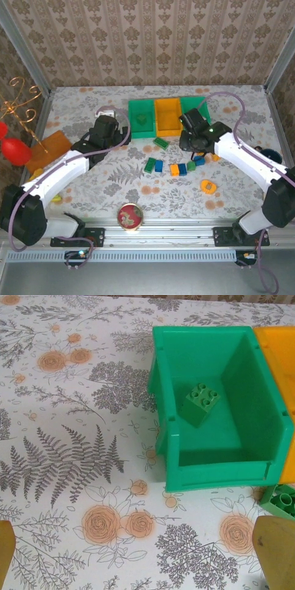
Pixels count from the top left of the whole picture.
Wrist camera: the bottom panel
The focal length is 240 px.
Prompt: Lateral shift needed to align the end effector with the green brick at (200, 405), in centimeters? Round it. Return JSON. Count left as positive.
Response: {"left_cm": -8}

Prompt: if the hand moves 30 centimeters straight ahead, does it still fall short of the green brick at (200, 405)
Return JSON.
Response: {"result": false}

